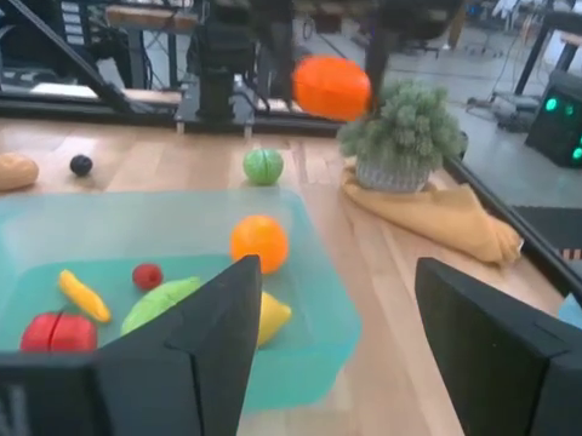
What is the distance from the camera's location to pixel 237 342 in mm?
86

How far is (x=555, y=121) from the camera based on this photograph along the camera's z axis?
9.876 feet

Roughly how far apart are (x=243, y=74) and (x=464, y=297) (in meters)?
0.59

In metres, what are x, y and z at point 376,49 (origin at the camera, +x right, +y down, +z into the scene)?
(0.061, -0.121, 0.276)

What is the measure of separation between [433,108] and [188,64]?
1.238ft

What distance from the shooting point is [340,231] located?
44.3cm

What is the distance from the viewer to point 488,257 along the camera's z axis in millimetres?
411

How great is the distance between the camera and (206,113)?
629 mm

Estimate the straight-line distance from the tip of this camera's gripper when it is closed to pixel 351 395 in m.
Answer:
0.20

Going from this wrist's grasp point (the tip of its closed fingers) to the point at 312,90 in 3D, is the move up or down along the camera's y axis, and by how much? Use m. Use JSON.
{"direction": "up", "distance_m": 0.101}

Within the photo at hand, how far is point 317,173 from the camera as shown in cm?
55.8

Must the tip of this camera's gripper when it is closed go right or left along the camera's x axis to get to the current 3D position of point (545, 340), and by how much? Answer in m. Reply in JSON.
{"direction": "right", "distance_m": 0.028}

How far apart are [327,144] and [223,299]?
59.4 centimetres

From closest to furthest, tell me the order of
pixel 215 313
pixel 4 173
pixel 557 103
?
pixel 215 313 < pixel 4 173 < pixel 557 103

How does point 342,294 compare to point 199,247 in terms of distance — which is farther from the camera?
point 199,247

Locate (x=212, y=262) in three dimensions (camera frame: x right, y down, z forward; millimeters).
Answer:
(-75, 43, 380)

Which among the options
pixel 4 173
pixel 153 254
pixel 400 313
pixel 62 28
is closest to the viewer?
pixel 400 313

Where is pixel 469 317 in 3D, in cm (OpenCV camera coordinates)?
(3.5, 2.0, 7.6)

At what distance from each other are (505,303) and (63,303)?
33.4 centimetres

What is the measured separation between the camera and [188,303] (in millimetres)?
76

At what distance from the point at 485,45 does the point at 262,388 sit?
16.681 feet

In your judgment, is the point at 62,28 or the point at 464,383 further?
the point at 62,28

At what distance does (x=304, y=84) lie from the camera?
0.25 metres

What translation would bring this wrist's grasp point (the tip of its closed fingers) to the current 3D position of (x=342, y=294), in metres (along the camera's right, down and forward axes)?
(0.024, 0.036, 0.162)

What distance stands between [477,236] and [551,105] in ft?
11.06

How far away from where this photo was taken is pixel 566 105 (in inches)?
115.19

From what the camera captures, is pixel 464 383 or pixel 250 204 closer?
pixel 464 383
